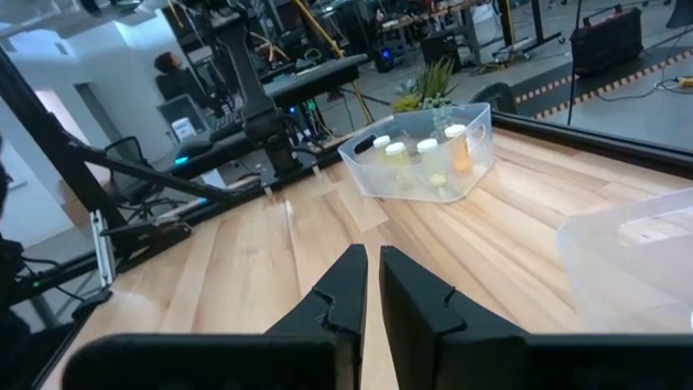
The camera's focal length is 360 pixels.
Of the spot at pixel (432, 234) and the spot at pixel (518, 155), which lies nearer to the camera? Answer: spot at pixel (432, 234)
Now find how far the spot at pixel (432, 234) is from the spot at pixel (563, 40). In cm, please. Answer: 463.3
From the spot at pixel (518, 155), how far is the spot at pixel (325, 195), in cm? Answer: 30.7
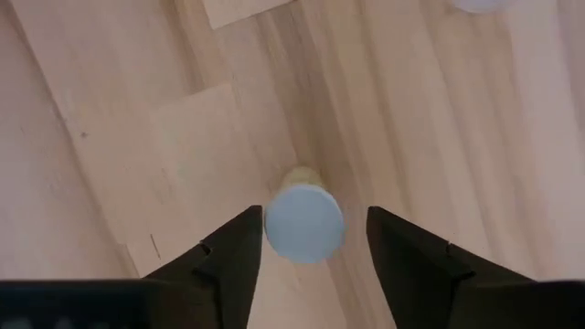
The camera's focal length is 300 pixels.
Of the spot at pixel (47, 167) and the spot at pixel (248, 222), which lies nearer to the camera? Answer: spot at pixel (248, 222)
Now find how far the spot at pixel (304, 207) is from the spot at pixel (317, 280). In cm, please. Answer: 8.8
From the spot at pixel (214, 45), how far is the spot at pixel (248, 222), in cm? Answer: 10.4
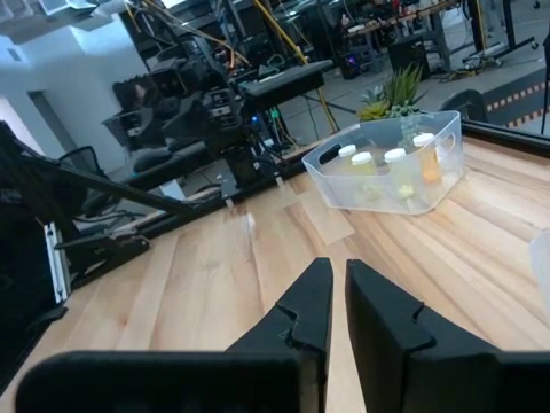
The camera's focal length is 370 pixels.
Of the spot at pixel (198, 275) and the spot at pixel (38, 114), which lies nearer to the camera? Answer: spot at pixel (198, 275)
Now find how far the spot at pixel (187, 264) is from the spot at pixel (304, 211). In cm, please. Answer: 19.7
From the spot at pixel (38, 114), how far is the spot at pixel (198, 275), in cm? Answer: 447.8
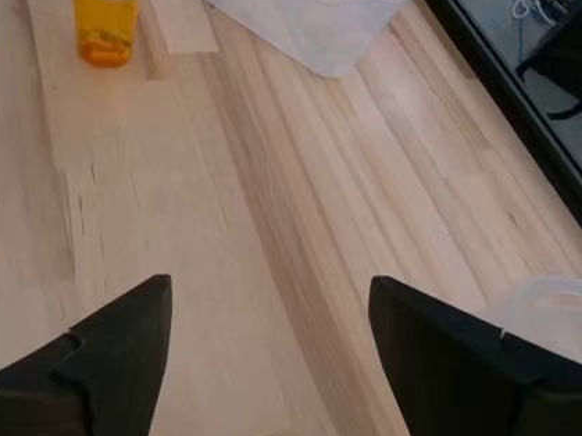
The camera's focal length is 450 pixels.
Of the spot at pixel (292, 59) and the spot at pixel (306, 217), which lies nearer to the camera? Answer: spot at pixel (306, 217)
Now find how far the spot at pixel (343, 221) is from the spot at pixel (306, 217). In cm, please. Answer: 2.8
From the spot at pixel (217, 240), how far is the spot at pixel (292, 59), in cm? Answer: 18.5
